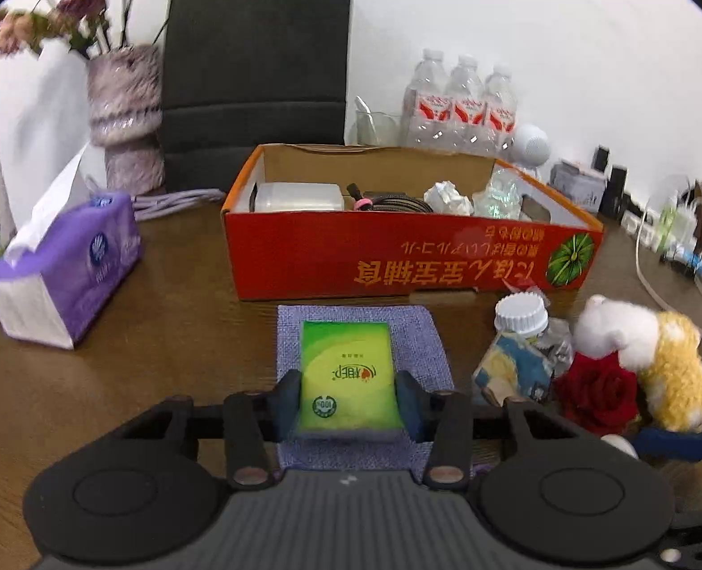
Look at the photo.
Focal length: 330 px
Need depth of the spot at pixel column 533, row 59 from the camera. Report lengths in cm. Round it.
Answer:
The depth is 44 cm.
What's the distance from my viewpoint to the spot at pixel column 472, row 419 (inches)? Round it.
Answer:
Depth: 3 in.
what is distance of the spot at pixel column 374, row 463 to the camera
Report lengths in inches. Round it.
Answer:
Somewhere near 5 in.
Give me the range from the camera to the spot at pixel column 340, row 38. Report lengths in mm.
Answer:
About 342 mm.
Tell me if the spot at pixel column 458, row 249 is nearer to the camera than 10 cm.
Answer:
No.
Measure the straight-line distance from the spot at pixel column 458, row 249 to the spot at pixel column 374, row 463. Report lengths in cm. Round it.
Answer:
I'd say 16 cm.
